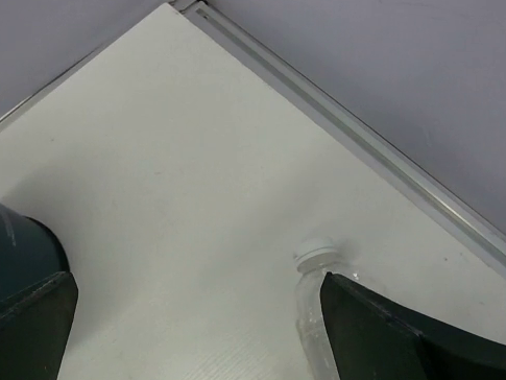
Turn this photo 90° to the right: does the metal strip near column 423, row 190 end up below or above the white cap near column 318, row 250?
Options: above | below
below
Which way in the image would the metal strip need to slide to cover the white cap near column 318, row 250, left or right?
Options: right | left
left
